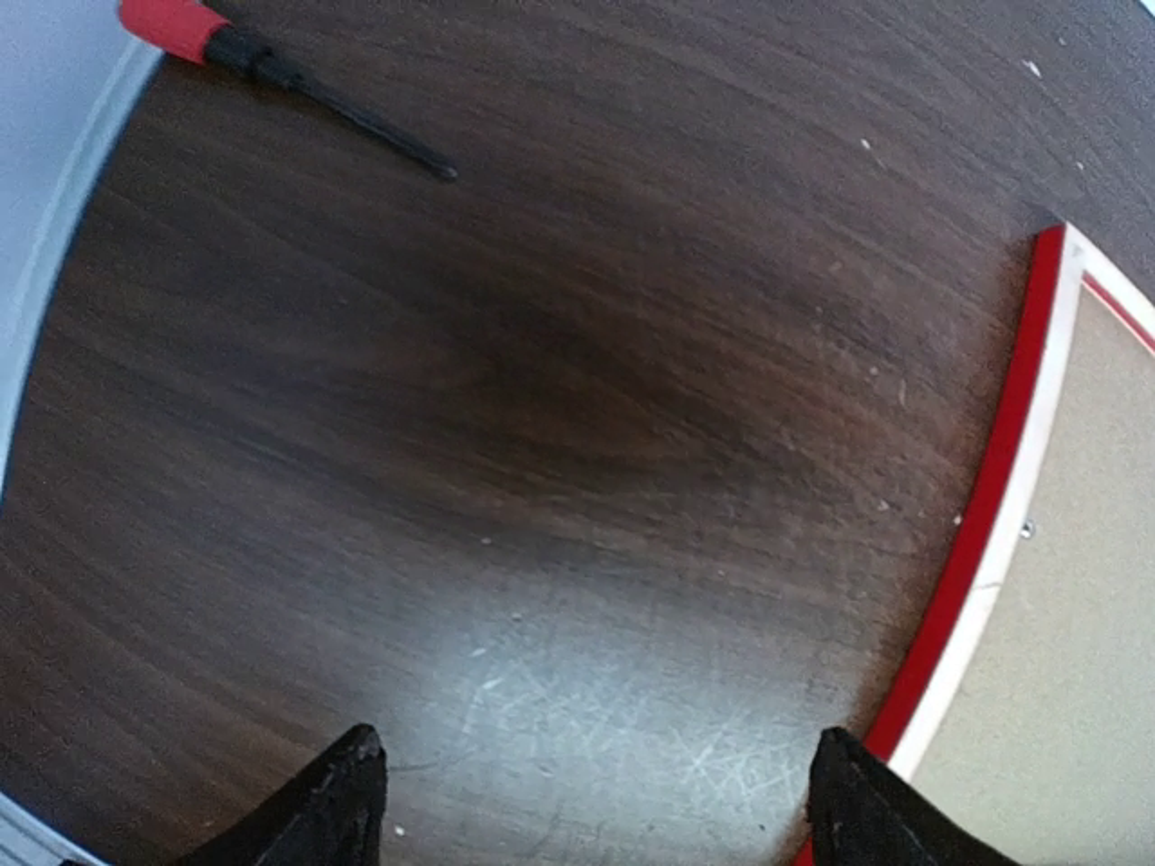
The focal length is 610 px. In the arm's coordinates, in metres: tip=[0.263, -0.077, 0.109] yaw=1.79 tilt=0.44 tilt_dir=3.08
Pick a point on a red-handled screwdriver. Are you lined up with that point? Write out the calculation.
Red-handled screwdriver: at (231, 49)
Spot straight below the gripper: (558, 612)
Error right in the image ≈ -0.123 m
Error up in the image ≈ 0.197 m
Image right, in the arm's axes = (cos(yaw), sin(yaw)) = (cos(1.79), sin(1.79)) = (-0.217, 0.976)
Image up, in the arm's axes = (-sin(yaw), cos(yaw)) = (-0.976, -0.217)
Move = error right × image right + error up × image up = -0.123 × (-0.217, 0.976) + 0.197 × (-0.976, -0.217) = (-0.166, -0.163) m
Goal = tip + move = (0.263, -0.077) + (-0.166, -0.163) = (0.097, -0.240) m
Length of the move = √((-0.166)² + (-0.163)²) = 0.233 m
Lined up (within 0.02 m)? 0.233 ≥ 0.02, so no
